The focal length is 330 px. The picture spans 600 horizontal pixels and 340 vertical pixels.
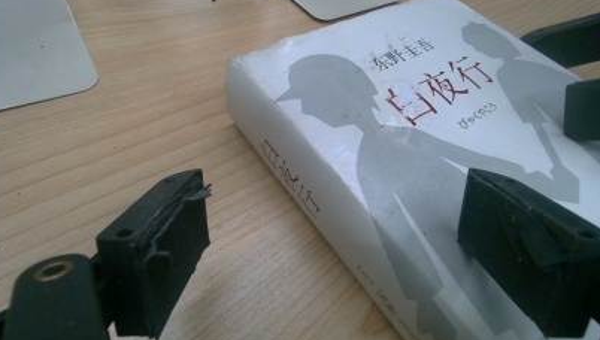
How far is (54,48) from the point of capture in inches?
6.96

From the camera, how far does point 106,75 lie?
173mm

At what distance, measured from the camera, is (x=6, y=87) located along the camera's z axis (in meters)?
0.157

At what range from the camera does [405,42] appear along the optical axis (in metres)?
0.158

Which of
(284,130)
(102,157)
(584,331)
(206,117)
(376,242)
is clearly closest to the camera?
(584,331)

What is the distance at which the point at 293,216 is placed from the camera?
0.474 feet

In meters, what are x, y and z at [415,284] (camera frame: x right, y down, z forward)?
(0.036, 0.036, 0.102)

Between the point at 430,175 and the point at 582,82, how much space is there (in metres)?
0.078

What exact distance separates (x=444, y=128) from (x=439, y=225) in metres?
0.042

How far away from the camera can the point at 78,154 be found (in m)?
0.144

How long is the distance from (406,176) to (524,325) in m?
0.049

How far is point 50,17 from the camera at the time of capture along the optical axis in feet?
0.623

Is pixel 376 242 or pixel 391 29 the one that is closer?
pixel 376 242

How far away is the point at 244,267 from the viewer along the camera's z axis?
12.9cm

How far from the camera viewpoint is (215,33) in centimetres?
20.6

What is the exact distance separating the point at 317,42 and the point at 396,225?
0.093 meters

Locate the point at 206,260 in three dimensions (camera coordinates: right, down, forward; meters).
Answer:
(-0.037, 0.036, 0.128)

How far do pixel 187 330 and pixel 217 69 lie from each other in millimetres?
138

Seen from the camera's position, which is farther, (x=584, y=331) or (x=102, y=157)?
(x=102, y=157)

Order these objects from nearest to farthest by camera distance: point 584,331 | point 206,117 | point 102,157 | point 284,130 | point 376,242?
point 584,331 < point 376,242 < point 284,130 < point 102,157 < point 206,117

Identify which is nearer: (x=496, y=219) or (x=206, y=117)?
(x=496, y=219)

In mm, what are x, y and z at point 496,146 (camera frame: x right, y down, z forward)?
(71, -8, 116)

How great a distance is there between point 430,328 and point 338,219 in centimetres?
4.6
